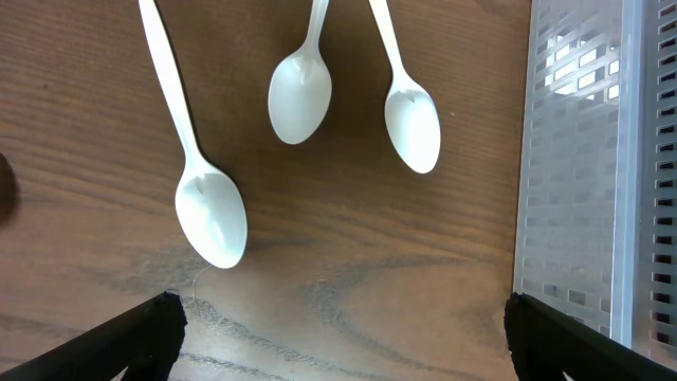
| lateral gap to the close spoon at pixel (x=209, y=206) | Left by 7.6 centimetres. |
| the close spoon at pixel (x=209, y=206) distance from viewpoint | 19.8 centimetres. |
